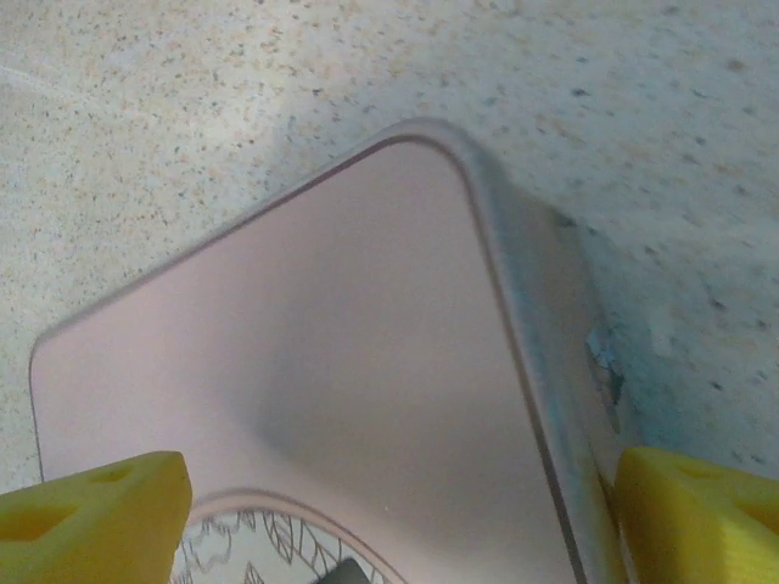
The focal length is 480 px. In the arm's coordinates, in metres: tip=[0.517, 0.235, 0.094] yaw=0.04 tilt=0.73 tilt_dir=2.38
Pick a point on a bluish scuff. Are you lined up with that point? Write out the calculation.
Bluish scuff: at (605, 355)
Where the gripper would land if lowered straight down: (415, 464)
Gap right in the picture ≈ 0.028 m
Gap up in the picture ≈ 0.019 m
Picture right, in the arm's axes = (cos(yaw), sin(yaw)) = (cos(0.04), sin(0.04)) = (0.999, 0.040)
Picture up, in the arm's axes = (-sin(yaw), cos(yaw)) = (-0.040, 0.999)
Move = gap right · picture right + gap up · picture up = 0.028 · (0.999, 0.040) + 0.019 · (-0.040, 0.999) = (0.027, 0.020) m
Goal = tip + move = (0.517, 0.235) + (0.027, 0.020) = (0.544, 0.255) m
Length of the move = √(0.027² + 0.020²) = 0.034 m
Lined up (within 0.02 m)? 0.034 ≥ 0.02, so no
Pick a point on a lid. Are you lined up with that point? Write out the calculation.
Lid: at (341, 341)
Where the gripper would land if lowered straight down: (415, 464)
Gap right in the picture ≈ -0.019 m
Gap up in the picture ≈ 0.026 m
Picture right, in the arm's axes = (cos(yaw), sin(yaw)) = (cos(0.04), sin(0.04)) = (0.999, 0.040)
Picture up, in the arm's axes = (-sin(yaw), cos(yaw)) = (-0.040, 0.999)
Move = gap right · picture right + gap up · picture up = -0.019 · (0.999, 0.040) + 0.026 · (-0.040, 0.999) = (-0.020, 0.025) m
Goal = tip + move = (0.517, 0.235) + (-0.020, 0.025) = (0.497, 0.260) m
Length of the move = √((-0.020)² + 0.025²) = 0.032 m
Lined up (within 0.02 m)? 0.032 ≥ 0.02, so no
